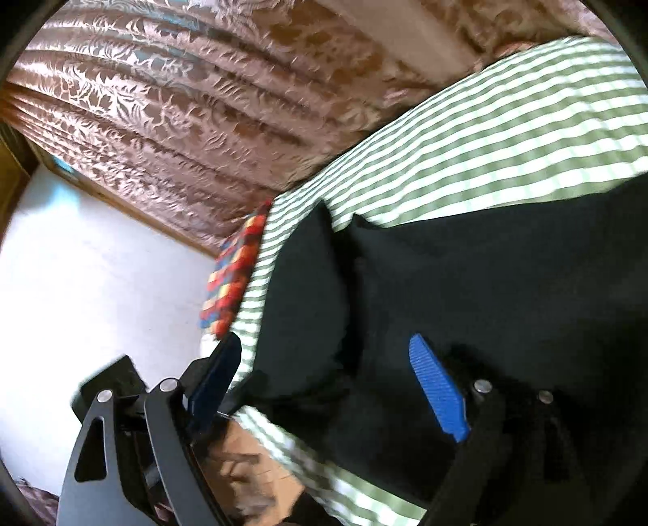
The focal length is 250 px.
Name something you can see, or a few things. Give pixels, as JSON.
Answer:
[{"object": "pants", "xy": [486, 291]}, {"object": "white wall", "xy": [101, 283]}]

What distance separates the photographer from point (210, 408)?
73 millimetres

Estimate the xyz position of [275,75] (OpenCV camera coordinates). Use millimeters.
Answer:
(-79, -318, 306)

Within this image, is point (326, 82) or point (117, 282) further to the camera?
point (117, 282)

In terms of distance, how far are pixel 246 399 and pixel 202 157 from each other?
0.61 meters

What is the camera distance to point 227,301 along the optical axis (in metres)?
0.62

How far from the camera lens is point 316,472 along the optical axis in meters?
0.19

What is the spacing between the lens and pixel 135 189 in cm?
72.1

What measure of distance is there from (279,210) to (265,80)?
39.2cm

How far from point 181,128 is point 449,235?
59.1 cm

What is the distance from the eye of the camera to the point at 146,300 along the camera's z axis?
4.850ft

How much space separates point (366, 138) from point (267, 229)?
38.2 cm

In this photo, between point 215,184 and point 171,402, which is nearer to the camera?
point 171,402

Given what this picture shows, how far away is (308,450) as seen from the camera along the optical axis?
0.21 meters

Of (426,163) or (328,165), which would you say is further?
(328,165)

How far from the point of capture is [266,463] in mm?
1134

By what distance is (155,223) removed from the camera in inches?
59.07

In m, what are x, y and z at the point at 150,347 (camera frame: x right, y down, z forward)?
(-1.267, 0.563, 1.443)
